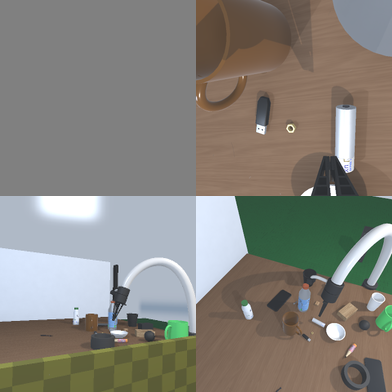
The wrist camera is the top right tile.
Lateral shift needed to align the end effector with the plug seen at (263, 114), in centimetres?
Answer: left: 7.6 cm
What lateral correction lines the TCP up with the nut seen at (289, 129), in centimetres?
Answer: left: 4.3 cm
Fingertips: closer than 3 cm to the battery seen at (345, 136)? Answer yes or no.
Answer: no
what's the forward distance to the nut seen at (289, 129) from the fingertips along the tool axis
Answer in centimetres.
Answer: 8.8 cm
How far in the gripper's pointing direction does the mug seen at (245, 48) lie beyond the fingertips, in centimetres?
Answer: 1.8 cm
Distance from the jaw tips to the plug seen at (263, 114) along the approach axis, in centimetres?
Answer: 9.2 cm
